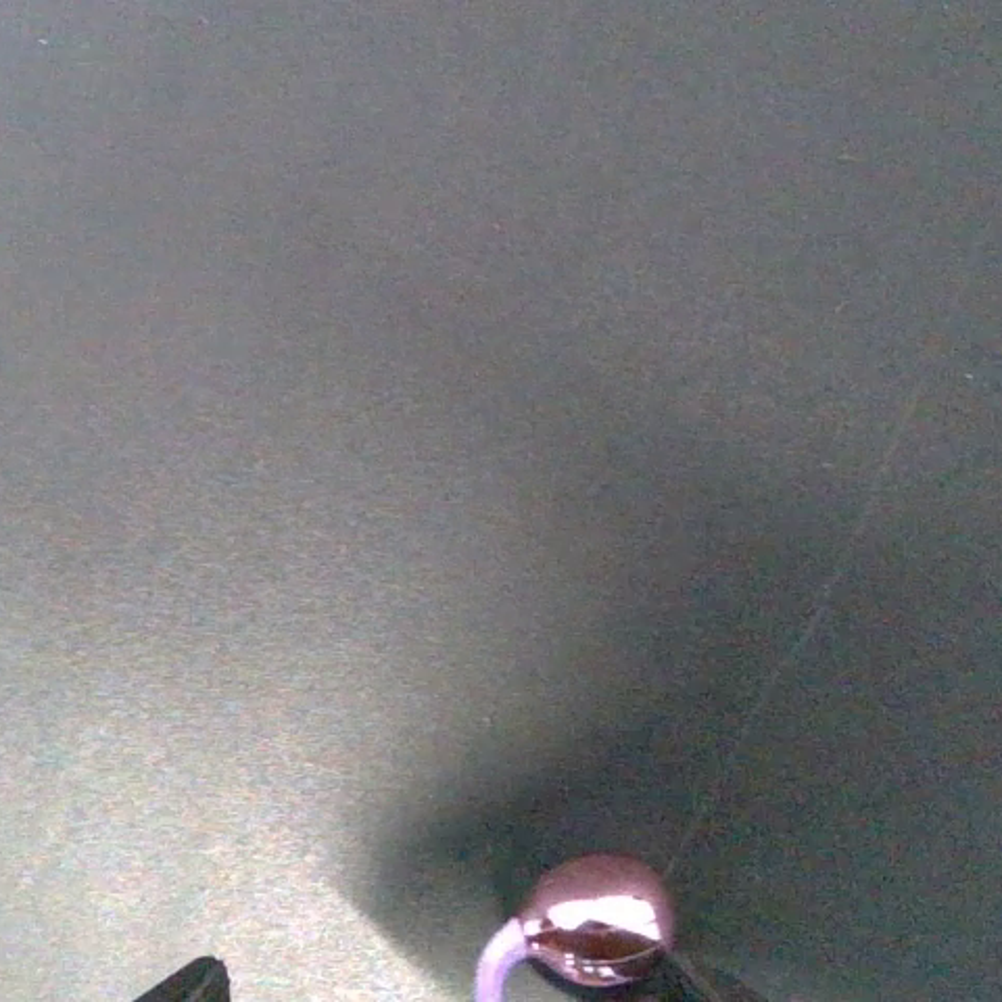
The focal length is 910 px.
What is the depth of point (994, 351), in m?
0.115
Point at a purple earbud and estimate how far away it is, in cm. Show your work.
Pixel: (589, 927)
Edges: (495, 934), (673, 911)
Span in the image = √((673 - 495)² + (934 - 911)²) = 179 px
Physical span ≈ 2.4 cm
Distance = focal length · physical span / span in the image = 910 · 2.4 / 179 = 12.2 cm
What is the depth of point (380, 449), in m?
0.137
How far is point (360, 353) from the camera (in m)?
0.140
